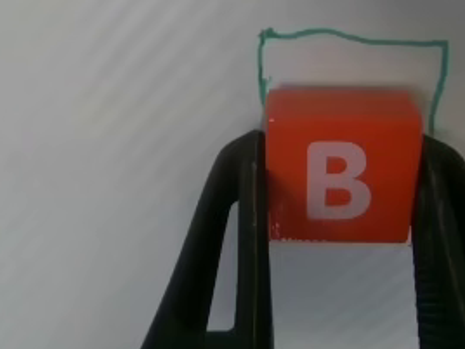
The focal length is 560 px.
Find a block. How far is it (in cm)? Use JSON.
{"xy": [344, 132], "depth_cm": 10.7}
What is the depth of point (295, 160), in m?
0.110
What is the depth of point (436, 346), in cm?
9.3
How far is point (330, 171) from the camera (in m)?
0.110
